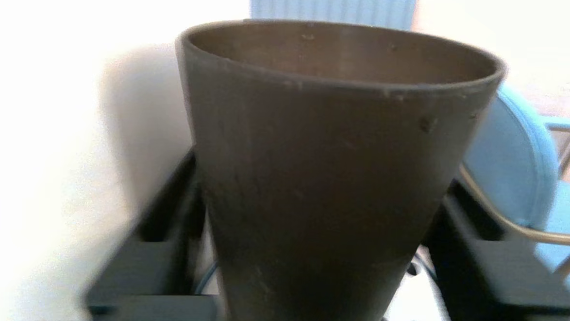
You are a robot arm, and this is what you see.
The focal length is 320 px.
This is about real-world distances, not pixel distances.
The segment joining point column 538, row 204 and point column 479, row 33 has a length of 26 inches.
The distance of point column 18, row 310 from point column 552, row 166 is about 26 inches.
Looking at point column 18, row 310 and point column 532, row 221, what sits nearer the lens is point column 18, row 310.
